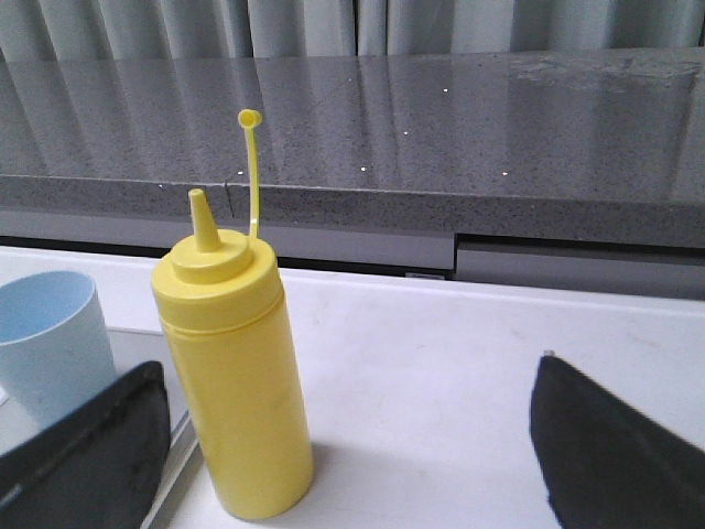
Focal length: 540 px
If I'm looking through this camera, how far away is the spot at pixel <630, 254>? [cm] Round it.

49

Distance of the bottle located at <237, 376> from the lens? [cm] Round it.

27

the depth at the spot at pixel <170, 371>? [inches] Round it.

15

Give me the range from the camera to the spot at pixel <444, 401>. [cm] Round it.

40

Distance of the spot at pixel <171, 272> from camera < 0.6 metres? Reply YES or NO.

YES

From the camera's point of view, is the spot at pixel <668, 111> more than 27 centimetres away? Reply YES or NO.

YES

